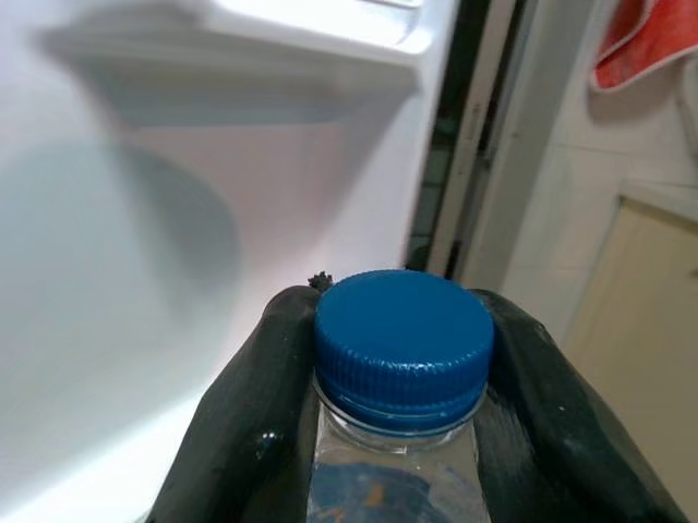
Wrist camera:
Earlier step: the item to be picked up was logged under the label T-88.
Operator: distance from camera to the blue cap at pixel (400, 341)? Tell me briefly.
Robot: The camera is 6.8 cm from the blue cap at pixel (400, 341).
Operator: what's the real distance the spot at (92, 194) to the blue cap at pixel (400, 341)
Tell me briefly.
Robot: Around 13.3 cm, point to point.
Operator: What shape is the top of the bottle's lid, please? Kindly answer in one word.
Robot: Round
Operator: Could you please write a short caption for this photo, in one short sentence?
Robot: A dark two-fingered gripper holds a capped clear bottle beside a white surface.
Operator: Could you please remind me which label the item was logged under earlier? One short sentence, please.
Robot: The item was logged under the label T-88.
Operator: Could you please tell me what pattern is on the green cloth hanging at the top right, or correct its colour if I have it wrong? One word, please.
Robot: Red
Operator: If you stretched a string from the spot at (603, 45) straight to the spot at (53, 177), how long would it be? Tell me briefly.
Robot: 93.6 cm or so.
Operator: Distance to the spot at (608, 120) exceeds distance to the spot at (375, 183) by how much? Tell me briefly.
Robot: 57.4 cm farther.
